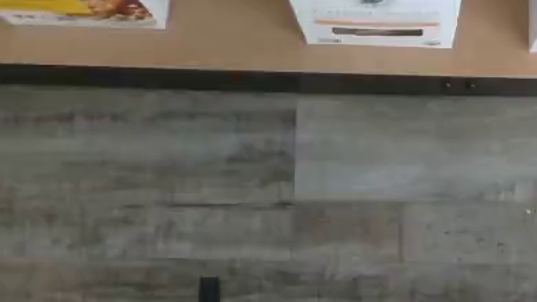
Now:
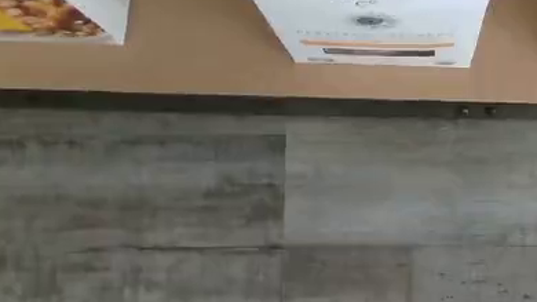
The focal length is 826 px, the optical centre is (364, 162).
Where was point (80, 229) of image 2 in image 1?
[120, 189]
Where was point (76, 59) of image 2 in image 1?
[124, 41]
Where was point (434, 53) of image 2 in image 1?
[422, 32]
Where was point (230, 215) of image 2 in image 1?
[249, 177]
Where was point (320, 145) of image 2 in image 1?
[325, 118]
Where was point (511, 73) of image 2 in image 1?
[485, 53]
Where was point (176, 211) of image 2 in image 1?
[203, 174]
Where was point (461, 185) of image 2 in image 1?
[445, 151]
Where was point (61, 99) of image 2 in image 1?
[105, 80]
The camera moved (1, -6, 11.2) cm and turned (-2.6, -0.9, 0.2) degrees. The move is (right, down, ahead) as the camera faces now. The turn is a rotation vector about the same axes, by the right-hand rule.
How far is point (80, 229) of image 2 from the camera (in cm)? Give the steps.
Match in image 1: (120, 189)
Lens distortion: small
Corrected for the turn = (120, 189) rotated by (2.6, 0.9, -0.2) degrees = (134, 152)
Parallax in y = 152 − 229 = -77 px
Pixels from centre = 152 − 162 = -10 px
Depth = (focal length × move down − pixels from centre × move ahead) / parallax = (826 × (-6) − (-10) × 11.2) / (-77) = (-4956 − (-112)) / (-77) = -4844 / (-77) = 62.9 cm
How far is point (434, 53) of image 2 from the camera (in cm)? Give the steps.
Match in image 1: (422, 32)
Lens distortion: small
Corrected for the turn = (422, 32) rotated by (2.6, 0.9, -0.2) degrees = (435, -7)
Parallax in y = -7 − 53 = -60 px
Pixels from centre = -7 − 162 = -169 px
Depth = (focal length × move down − pixels from centre × move ahead) / parallax = (826 × (-6) − (-169) × 11.2) / (-60) = (-4956 − (-1892.8)) / (-60) = -3063.2 / (-60) = 51.1 cm
